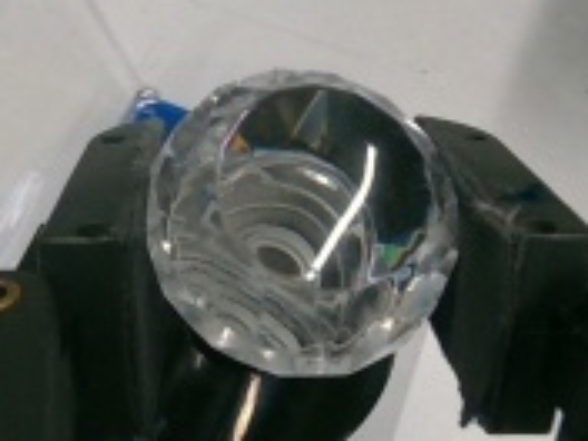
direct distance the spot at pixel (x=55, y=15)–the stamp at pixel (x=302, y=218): 195mm
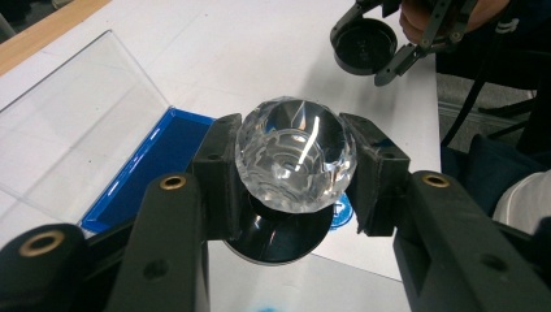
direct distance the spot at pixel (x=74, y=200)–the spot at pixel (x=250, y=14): 345mm
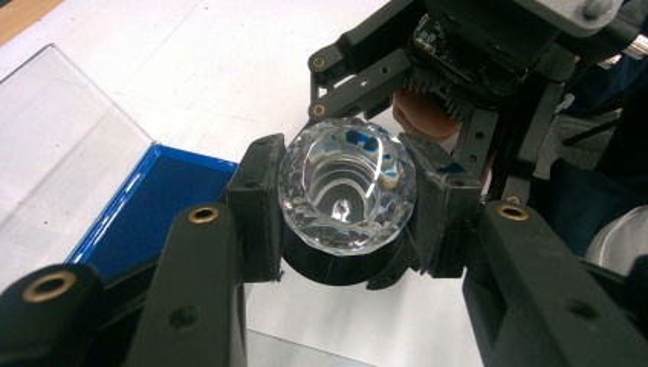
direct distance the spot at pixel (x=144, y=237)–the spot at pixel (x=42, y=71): 111mm
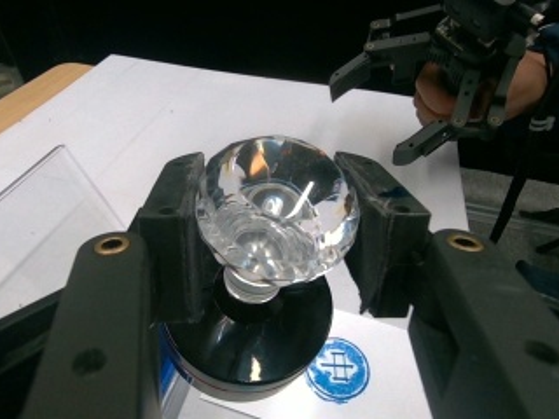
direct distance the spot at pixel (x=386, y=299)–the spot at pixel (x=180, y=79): 499mm
